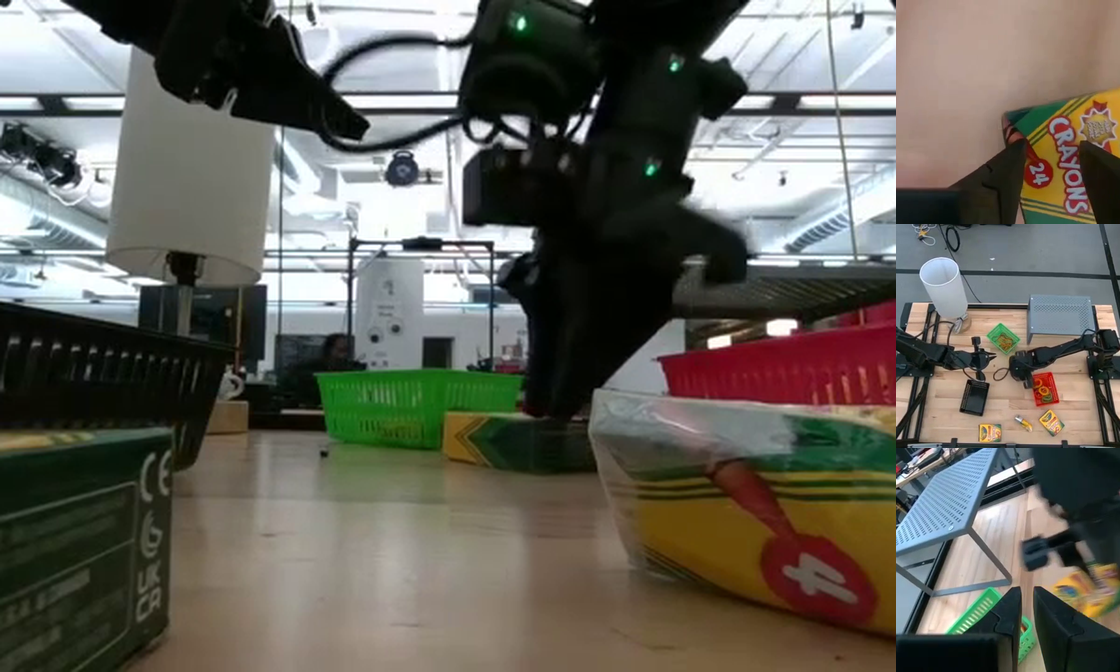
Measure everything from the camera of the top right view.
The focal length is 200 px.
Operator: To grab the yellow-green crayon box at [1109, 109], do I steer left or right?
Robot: Right
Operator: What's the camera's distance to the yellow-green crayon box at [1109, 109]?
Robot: Roughly 11.0 centimeters
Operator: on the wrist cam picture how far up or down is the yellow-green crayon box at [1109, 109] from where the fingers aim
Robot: 1.9 centimeters up
